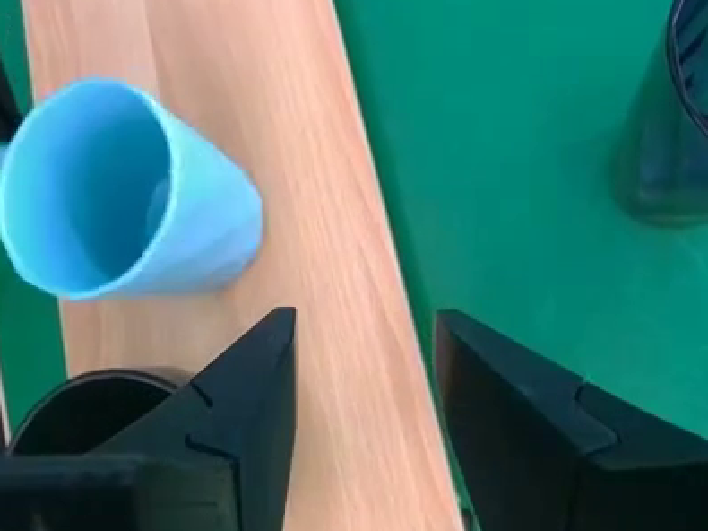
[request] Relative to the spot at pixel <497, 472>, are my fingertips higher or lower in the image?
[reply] The fingertips are higher in the image.
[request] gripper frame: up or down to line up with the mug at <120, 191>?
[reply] Shift down.
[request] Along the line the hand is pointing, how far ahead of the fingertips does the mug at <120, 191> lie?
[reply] Something like 190 mm.
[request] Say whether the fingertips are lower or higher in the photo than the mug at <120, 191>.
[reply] The fingertips are lower in the photo.
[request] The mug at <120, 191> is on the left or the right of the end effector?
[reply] Easy: left.
